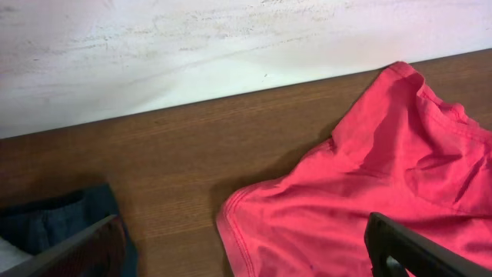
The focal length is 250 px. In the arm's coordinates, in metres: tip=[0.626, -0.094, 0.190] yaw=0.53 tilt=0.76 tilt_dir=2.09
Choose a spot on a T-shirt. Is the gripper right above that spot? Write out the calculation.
T-shirt: pixel (400, 165)
Spot straight below the gripper: (244, 220)
Error right in the image ≈ 0.179 m
Error up in the image ≈ 0.061 m
Image right, in the arm's axes = (cos(yaw), sin(yaw)) = (cos(0.53), sin(0.53)) = (0.863, 0.506)
Image up, in the arm's axes = (-sin(yaw), cos(yaw)) = (-0.506, 0.863)
Move = error right × image right + error up × image up = 0.179 × (0.863, 0.506) + 0.061 × (-0.506, 0.863) = (0.124, 0.143) m
Goal = tip + move = (0.626, -0.094) + (0.124, 0.143) = (0.750, 0.049) m
Length of the move = √(0.124² + 0.143²) = 0.189 m
Lined up (within 0.02 m)? 0.189 ≥ 0.02, so no
